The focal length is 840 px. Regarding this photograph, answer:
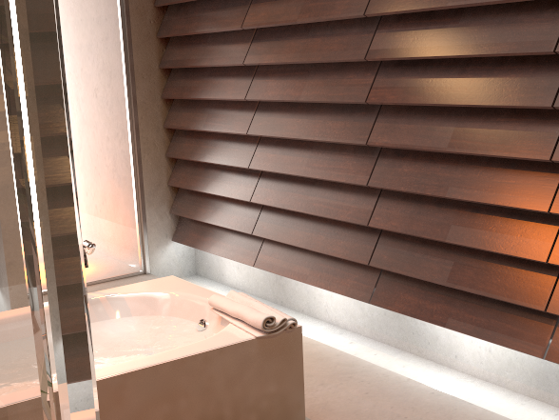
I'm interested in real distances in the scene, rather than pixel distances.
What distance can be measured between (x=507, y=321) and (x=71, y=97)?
2980 millimetres

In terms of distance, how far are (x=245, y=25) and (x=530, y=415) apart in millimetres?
2450

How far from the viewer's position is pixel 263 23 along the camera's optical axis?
14.6 ft

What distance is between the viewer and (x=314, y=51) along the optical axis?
4.17m

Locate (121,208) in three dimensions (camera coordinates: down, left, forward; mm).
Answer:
(-14, 1027, 5420)

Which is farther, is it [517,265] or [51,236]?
[517,265]

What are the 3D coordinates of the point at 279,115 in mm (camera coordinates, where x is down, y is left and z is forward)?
(-498, 5, 4532)

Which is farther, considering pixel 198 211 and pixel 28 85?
pixel 198 211

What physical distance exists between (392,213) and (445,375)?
769 millimetres

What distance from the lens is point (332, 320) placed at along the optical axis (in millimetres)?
4608

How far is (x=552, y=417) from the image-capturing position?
3382mm

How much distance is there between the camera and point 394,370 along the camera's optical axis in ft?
12.9

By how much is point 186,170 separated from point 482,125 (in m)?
2.43

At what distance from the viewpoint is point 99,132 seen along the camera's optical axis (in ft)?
17.3

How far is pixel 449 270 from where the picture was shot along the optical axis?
12.0 feet

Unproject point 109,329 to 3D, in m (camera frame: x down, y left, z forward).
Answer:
(0.45, 0.64, 3.13)

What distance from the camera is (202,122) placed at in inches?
202

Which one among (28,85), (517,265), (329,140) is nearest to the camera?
(28,85)

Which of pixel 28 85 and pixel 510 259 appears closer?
pixel 28 85

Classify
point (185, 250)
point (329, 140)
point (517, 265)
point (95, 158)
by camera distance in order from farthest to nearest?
point (185, 250), point (95, 158), point (329, 140), point (517, 265)

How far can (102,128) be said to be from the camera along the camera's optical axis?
528cm

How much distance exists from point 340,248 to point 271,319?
151cm

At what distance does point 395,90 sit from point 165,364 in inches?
70.3
